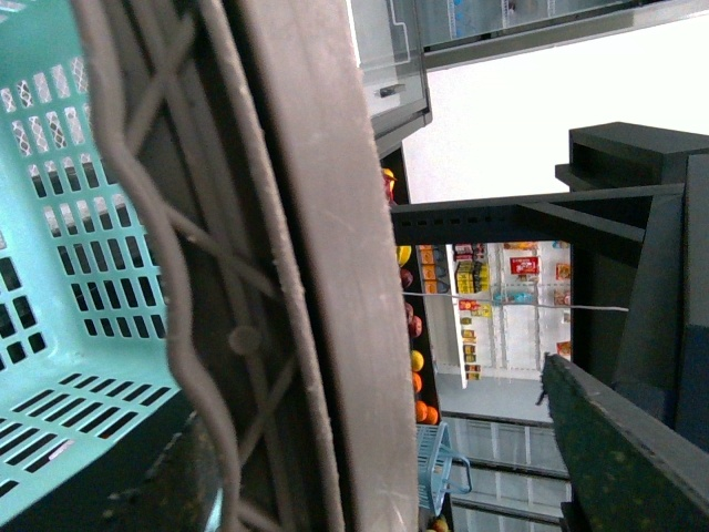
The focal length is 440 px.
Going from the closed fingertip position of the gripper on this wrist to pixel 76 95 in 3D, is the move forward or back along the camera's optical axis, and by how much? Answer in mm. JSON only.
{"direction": "forward", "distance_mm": 154}

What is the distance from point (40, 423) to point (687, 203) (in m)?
0.51

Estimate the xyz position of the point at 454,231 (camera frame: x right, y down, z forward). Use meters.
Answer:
(0.151, -0.059, 0.661)

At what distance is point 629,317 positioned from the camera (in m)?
0.31

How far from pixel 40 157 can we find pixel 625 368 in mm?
387

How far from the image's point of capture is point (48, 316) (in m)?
0.31

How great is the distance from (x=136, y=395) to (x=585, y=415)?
0.896 ft

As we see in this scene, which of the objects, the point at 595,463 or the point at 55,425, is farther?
the point at 55,425

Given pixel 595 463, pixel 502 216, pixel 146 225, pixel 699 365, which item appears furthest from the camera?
pixel 502 216

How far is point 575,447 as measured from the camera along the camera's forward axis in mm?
87

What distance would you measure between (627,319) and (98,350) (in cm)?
37.8

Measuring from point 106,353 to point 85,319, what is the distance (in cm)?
2.8

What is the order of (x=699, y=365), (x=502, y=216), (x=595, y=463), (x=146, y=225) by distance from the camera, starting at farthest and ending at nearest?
(x=502, y=216) → (x=699, y=365) → (x=595, y=463) → (x=146, y=225)

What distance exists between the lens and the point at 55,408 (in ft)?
0.89

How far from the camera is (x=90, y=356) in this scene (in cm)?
32.0

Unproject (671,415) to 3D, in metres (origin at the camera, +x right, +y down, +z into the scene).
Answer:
(0.174, 0.079, 0.239)

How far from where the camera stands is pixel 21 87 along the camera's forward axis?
263 millimetres

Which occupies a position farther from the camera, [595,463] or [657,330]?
[657,330]

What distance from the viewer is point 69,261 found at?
30.9 centimetres

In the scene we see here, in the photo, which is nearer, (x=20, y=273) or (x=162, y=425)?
(x=162, y=425)

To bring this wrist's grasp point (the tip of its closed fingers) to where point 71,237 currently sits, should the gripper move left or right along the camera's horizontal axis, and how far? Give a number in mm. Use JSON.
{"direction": "left", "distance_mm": 201}

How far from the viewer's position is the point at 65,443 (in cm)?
24.3

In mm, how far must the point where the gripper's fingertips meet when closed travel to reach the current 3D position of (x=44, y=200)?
296

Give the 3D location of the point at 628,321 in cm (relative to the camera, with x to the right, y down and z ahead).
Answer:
(18.9, 3.5, 30.2)

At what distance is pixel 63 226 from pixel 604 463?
0.33 m

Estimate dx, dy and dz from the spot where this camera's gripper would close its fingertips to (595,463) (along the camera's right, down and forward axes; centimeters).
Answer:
(3.6, 1.5, -2.0)

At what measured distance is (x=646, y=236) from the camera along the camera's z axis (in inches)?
16.44
